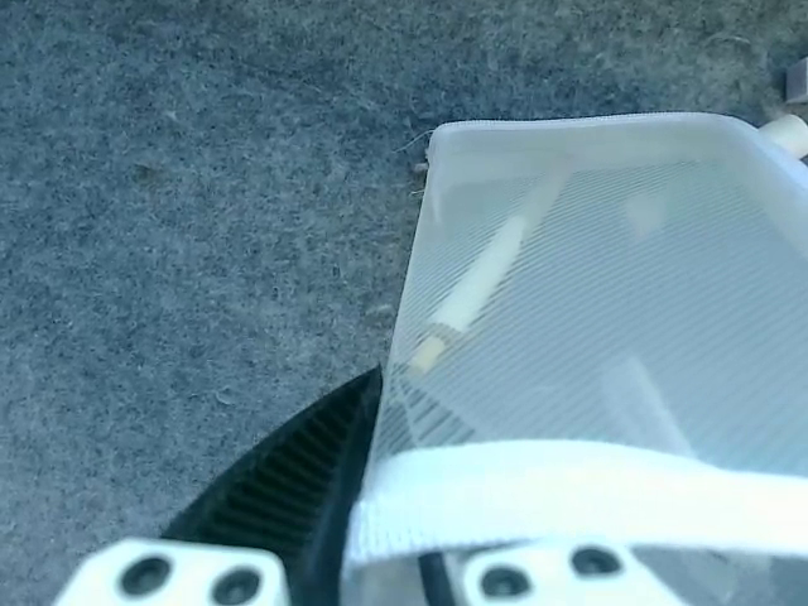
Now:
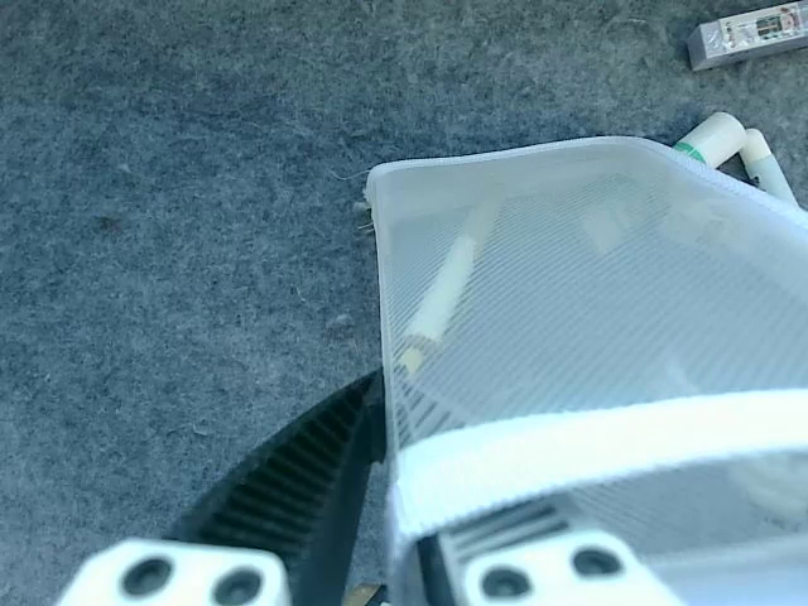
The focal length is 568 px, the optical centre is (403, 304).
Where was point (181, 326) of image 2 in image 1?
[214, 291]
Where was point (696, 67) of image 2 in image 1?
[791, 99]
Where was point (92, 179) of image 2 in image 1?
[136, 123]
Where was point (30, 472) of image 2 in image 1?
[44, 417]
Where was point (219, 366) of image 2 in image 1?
[249, 337]
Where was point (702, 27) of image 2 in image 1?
[806, 60]
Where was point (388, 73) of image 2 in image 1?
[467, 55]
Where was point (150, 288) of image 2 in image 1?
[187, 247]
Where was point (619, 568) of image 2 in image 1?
on the gripper
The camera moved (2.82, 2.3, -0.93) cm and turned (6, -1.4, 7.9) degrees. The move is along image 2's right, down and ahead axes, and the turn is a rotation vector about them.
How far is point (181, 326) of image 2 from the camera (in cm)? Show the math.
Same point in image 1: (214, 291)
Lens distortion: small
Corrected for the turn = (214, 291) rotated by (-6, 1.4, -7.9) degrees = (232, 375)
Parallax in x = 232 - 181 = 51 px
Pixels from centre = 232 - 403 = -171 px
Depth = (focal length * move right - pixels from centre * move ahead) / parallax = (568 * 2.82 - (-171) * (-0.93)) / 51 = (1601.76 - 159.03) / 51 = 1442.73 / 51 = 28.3 cm
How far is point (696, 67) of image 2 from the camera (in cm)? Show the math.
Same point in image 1: (791, 99)
Lens distortion: small
Corrected for the turn = (791, 99) rotated by (-6, 1.4, -7.9) degrees = (770, 111)
Parallax in x = 770 - 696 = 74 px
Pixels from centre = 770 - 403 = 367 px
Depth = (focal length * move right - pixels from centre * move ahead) / parallax = (568 * 2.82 - 367 * (-0.93)) / 74 = (1601.76 - (-341.31)) / 74 = 1943.07 / 74 = 26.3 cm
